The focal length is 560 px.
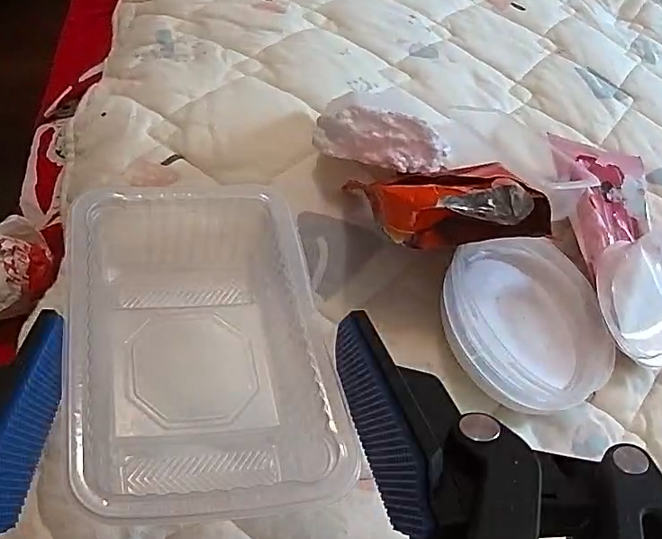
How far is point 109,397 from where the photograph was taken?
0.133 m

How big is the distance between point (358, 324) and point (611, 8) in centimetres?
53.0

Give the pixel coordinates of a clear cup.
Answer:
(641, 273)

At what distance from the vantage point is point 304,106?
1.017 feet

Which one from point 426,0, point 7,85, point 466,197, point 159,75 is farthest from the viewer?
point 7,85

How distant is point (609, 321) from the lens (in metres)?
0.244

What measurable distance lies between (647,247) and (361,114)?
0.166m

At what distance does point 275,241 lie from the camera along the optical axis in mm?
165

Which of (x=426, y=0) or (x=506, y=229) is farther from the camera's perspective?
(x=426, y=0)

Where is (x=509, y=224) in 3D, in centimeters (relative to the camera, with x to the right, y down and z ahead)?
(7.6, -1.6, 22.6)

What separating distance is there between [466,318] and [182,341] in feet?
0.429

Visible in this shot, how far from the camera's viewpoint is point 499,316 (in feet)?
0.791

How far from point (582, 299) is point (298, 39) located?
0.244 m

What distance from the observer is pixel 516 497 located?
68 millimetres

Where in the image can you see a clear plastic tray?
[200, 343]

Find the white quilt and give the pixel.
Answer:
(380, 39)

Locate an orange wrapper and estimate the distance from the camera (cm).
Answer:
(453, 209), 21.2 cm

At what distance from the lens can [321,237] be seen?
26.4 centimetres

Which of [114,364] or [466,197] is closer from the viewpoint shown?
[114,364]

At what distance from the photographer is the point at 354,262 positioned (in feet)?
0.861

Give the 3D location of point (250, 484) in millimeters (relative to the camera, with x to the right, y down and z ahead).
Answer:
(-17, 54, 131)
